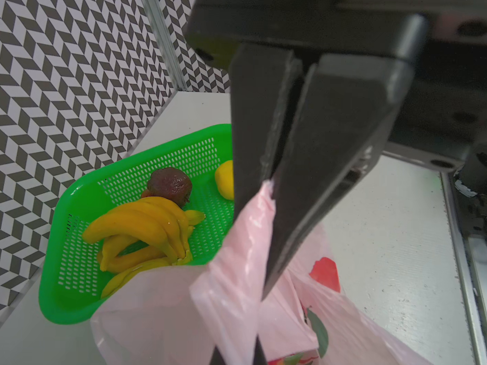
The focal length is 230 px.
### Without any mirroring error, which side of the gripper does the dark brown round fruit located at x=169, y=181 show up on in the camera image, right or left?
Left.

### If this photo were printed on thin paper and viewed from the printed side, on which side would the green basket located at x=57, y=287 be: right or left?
Left.

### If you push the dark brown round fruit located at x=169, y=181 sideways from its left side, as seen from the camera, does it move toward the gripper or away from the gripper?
Toward the gripper.

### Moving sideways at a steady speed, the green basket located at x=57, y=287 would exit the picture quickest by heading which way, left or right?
Left.

